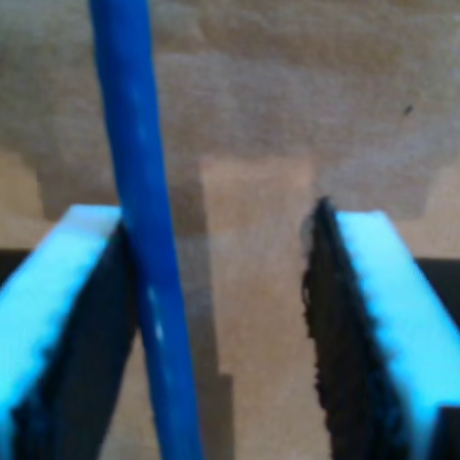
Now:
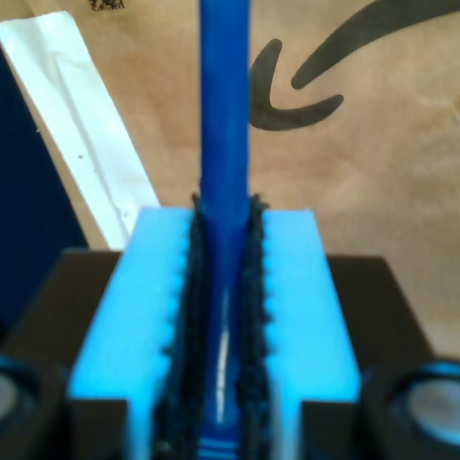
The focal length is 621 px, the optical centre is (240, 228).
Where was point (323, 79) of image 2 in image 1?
out of view
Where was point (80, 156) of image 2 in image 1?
out of view
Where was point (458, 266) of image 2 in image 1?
out of view
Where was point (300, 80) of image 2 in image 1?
out of view
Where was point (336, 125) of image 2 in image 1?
out of view
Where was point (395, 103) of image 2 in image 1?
out of view
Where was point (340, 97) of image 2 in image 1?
out of view
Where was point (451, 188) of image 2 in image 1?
out of view
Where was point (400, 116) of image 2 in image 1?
out of view
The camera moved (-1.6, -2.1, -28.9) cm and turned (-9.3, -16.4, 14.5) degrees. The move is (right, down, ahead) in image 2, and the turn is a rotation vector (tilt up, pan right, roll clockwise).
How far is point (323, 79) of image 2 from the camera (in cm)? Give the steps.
In image 1: out of view, so can't triangulate
Depth by eye ≈ 32.0 cm
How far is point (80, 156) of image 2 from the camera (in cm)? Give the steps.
In image 1: out of view, so can't triangulate
Depth by eye ≈ 35.9 cm
